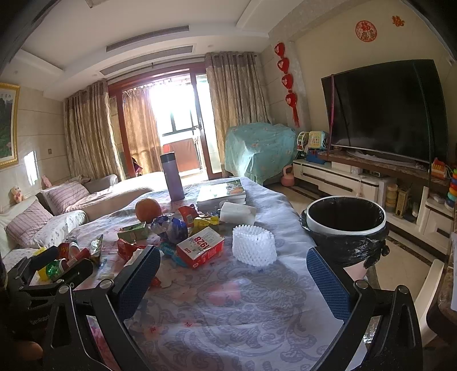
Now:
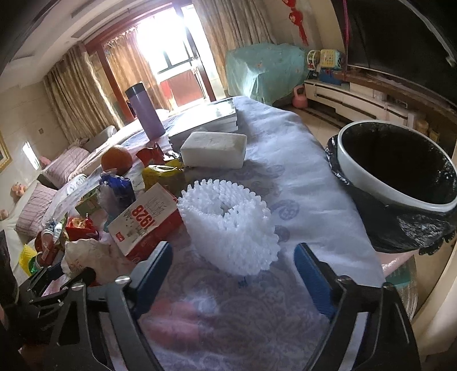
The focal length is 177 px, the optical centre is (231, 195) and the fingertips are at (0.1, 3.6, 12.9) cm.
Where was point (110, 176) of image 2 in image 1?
[172, 217]
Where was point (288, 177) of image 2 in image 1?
[279, 229]
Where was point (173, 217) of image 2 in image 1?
[218, 245]
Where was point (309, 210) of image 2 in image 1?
[290, 242]
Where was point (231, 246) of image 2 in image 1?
[257, 252]
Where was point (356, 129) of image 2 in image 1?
[320, 203]
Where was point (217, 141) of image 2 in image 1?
[241, 209]
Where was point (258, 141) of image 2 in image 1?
[260, 212]
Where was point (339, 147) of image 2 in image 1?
[307, 214]
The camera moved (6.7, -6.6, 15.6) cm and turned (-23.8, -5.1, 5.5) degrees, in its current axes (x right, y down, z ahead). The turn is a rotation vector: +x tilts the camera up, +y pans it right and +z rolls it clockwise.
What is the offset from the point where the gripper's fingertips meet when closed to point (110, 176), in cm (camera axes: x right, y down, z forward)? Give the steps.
In image 1: (172, 217)
Lens distortion: too large to triangulate
Depth by eye ≈ 20.2 cm
Right of the camera ≈ -16.9 cm
Down from the camera ≈ -2.7 cm
From the fingertips = (right, down, depth) - fingertips = (-16.9, -2.7, 20.2) - (0.1, 3.6, 12.9) = (-17.0, -6.3, 7.3) cm
Would the fingertips close on that exact spot? no
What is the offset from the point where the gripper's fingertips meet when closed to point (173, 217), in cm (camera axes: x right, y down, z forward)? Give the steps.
In image 1: (218, 245)
Lens distortion: small
Corrected for the turn = (218, 245) rotated by (23.8, 5.1, -5.5) degrees = (235, 170)
Parallax in x = 235 - 173 = 62 px
Pixels from centre = 235 - 231 = 4 px
Depth = (focal length × move right - pixels from centre × move ahead) / parallax = (177 × 6.7 - 4 × 15.6) / 62 = (1185.9 - 62.4) / 62 = 1123.5 / 62 = 18.1 cm
Right of the camera ≈ -6.2 cm
Down from the camera ≈ 2.3 cm
From the fingertips = (right, down, depth) - fingertips = (-6.2, 2.3, 18.1) - (0.1, 3.6, 12.9) = (-6.3, -1.3, 5.2) cm
Would the fingertips close on that exact spot? no
